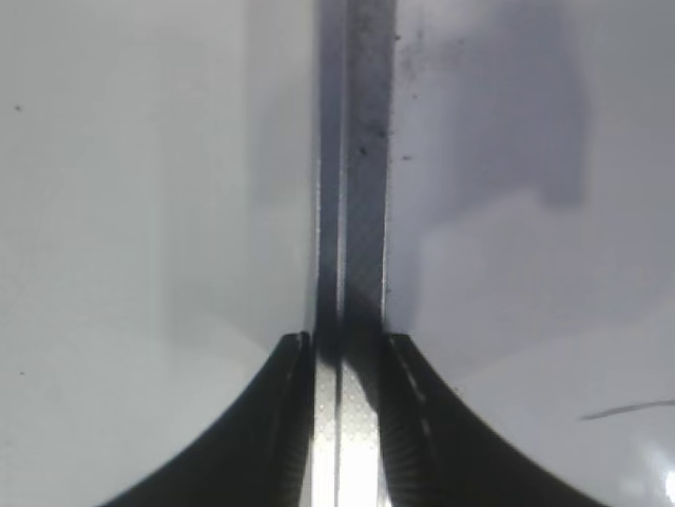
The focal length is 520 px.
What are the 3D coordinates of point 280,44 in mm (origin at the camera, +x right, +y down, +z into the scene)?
(-13, -42, 114)

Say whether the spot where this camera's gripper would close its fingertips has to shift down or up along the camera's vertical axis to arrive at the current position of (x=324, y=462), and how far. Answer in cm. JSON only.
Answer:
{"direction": "down", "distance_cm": 2.4}

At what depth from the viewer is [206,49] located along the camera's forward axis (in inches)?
4.48

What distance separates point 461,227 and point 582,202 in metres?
0.03

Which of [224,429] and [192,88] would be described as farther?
[192,88]

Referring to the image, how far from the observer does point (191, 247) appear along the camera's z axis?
122 mm

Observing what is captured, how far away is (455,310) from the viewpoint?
0.408ft

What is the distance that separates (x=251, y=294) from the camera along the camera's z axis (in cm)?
12.4

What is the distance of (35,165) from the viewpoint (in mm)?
116

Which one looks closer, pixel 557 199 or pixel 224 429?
pixel 224 429

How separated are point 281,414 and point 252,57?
7.5 centimetres

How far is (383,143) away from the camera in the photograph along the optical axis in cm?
11.6

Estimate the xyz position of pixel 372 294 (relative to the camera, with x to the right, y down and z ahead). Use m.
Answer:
(0.008, 0.014, 0.122)

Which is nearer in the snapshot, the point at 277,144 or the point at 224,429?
the point at 224,429

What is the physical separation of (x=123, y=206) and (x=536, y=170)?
3.73 inches

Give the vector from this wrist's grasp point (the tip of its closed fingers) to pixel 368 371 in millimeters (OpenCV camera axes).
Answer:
(5, 1, 5)

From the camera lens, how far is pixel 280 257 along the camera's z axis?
0.12 meters

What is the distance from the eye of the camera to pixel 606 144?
0.394ft

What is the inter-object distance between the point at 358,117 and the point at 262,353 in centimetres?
6.1

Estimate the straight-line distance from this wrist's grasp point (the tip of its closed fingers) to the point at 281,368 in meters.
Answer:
0.03

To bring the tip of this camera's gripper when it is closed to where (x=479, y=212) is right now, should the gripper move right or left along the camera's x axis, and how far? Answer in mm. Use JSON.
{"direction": "right", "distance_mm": 31}

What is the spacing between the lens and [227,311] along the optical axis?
12.5 cm

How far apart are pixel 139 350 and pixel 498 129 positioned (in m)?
0.10

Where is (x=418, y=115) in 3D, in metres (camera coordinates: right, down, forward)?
(0.018, -0.027, 0.116)

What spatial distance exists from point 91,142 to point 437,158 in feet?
0.25
